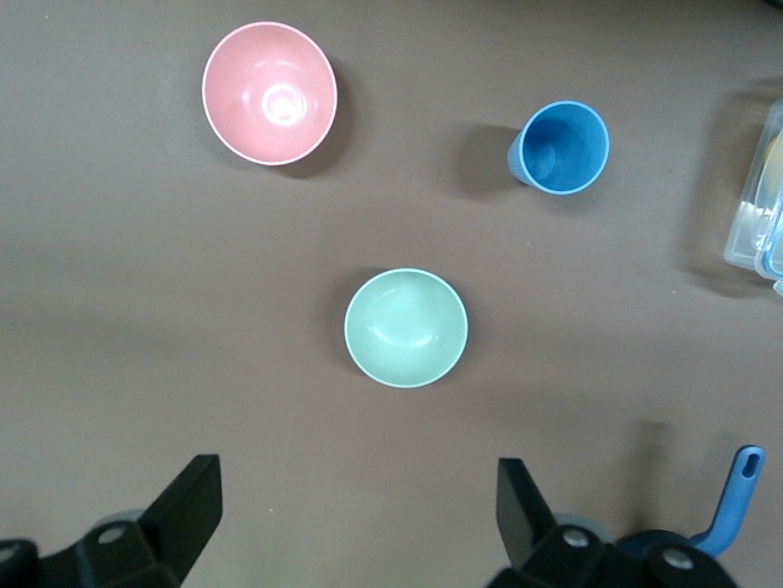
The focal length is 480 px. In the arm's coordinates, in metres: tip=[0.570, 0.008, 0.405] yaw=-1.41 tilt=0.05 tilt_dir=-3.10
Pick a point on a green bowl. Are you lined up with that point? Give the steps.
Green bowl: at (406, 319)
Going straight down, the gripper lands at: (384, 290)
Error right in the image: about 0.026 m
Error up in the image: about -0.038 m
Image right, in the arm's axes = (cos(yaw), sin(yaw)) = (cos(-1.41), sin(-1.41)) = (0.160, -0.987)
Image up, in the arm's axes = (-sin(yaw), cos(yaw)) = (0.987, 0.160)
Move = error right * image right + error up * image up = 0.026 * (0.160, -0.987) + (-0.038) * (0.987, 0.160) = (-0.033, -0.032) m
Target = tip + move = (0.570, 0.008) + (-0.033, -0.032) = (0.537, -0.024) m
Length of the move = sqrt((-0.033)^2 + (-0.032)^2) = 0.046 m
Lined up (within 0.02 m)? 0.046 >= 0.02, so no
